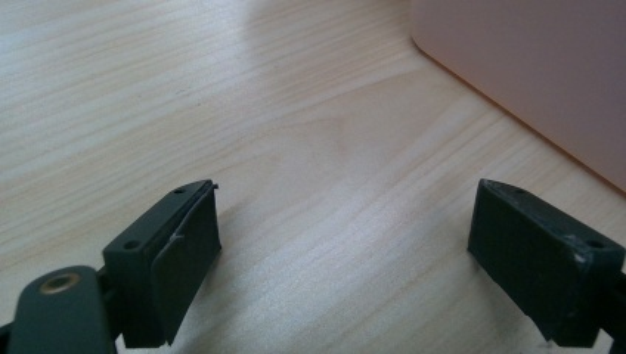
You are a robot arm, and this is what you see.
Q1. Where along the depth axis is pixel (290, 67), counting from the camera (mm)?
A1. 141 mm from the camera.

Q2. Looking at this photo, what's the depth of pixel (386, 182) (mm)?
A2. Maybe 114 mm.

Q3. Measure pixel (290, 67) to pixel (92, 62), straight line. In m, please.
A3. About 0.088 m, straight-line.

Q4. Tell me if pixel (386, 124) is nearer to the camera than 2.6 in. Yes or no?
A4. No

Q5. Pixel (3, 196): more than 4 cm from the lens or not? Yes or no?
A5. Yes

